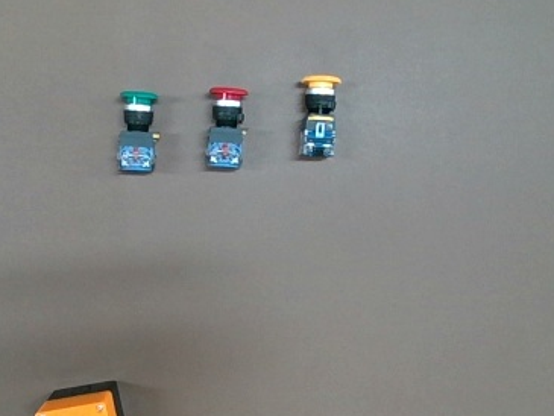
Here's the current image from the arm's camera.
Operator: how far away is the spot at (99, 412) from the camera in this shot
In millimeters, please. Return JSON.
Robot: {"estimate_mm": 546}
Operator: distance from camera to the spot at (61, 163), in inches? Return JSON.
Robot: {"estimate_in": 23.2}
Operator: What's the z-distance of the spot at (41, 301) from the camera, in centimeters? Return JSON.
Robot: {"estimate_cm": 59.5}
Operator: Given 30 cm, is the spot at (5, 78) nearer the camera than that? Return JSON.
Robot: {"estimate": false}
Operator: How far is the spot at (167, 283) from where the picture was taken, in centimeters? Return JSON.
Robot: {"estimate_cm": 60.6}
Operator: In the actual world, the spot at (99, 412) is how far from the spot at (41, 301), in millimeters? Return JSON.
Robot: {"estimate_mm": 135}
